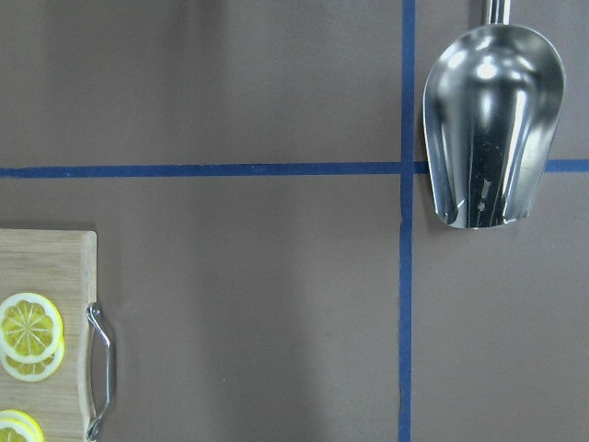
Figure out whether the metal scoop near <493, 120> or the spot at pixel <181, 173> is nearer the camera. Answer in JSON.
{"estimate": "metal scoop near <493, 120>"}

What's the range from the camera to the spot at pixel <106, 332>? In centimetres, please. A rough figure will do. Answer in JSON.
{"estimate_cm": 37}

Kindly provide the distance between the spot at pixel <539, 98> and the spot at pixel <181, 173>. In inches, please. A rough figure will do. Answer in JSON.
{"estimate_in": 11}

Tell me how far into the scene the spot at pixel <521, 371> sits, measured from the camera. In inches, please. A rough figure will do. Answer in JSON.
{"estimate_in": 14}

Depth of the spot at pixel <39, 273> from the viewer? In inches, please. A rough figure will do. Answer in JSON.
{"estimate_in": 14}

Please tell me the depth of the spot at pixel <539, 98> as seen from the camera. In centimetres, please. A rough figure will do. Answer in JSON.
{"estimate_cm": 31}

